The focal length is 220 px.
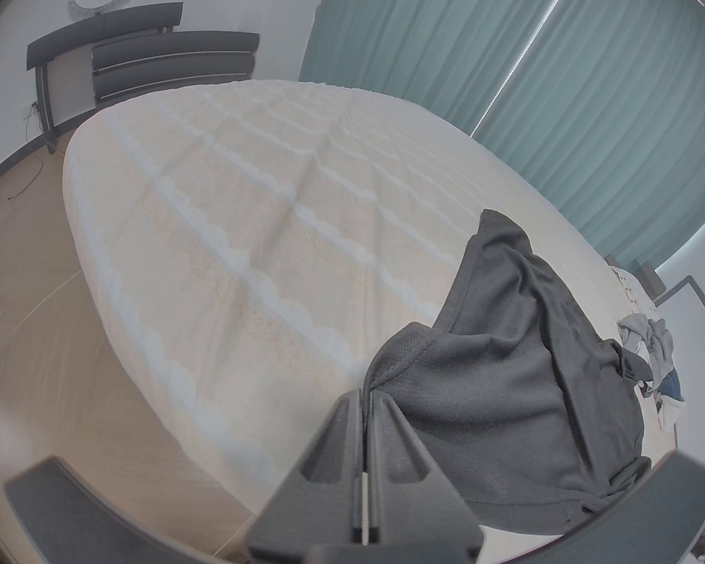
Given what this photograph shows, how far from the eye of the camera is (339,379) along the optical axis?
0.121 m

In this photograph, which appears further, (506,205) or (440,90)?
(440,90)

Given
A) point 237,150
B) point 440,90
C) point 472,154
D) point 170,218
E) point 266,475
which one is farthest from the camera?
point 440,90

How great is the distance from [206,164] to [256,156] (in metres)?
0.054

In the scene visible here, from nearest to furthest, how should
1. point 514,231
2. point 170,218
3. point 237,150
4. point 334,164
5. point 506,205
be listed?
1. point 170,218
2. point 237,150
3. point 334,164
4. point 514,231
5. point 506,205

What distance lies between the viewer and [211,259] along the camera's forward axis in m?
0.134

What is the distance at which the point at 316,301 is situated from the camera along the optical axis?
0.144 meters

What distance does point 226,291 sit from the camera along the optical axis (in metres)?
0.126

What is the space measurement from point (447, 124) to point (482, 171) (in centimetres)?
61.3

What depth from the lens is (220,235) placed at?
0.146 m

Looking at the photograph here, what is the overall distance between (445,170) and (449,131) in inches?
24.36

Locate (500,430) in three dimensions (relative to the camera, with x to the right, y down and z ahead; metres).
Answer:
(0.102, 0.105, 0.120)

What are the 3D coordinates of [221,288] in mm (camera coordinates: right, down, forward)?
(-81, 4, 127)

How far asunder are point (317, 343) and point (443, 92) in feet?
5.809

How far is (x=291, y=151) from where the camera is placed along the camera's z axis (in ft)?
0.781

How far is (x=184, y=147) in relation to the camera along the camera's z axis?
0.611ft

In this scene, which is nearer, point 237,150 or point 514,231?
point 237,150

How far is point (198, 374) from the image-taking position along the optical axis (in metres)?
0.098

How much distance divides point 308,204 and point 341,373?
0.145 m

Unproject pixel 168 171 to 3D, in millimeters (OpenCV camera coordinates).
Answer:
(-174, -103, 162)

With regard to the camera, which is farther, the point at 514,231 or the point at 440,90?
the point at 440,90

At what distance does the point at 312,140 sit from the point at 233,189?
15.5 centimetres

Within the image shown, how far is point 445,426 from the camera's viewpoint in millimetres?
114
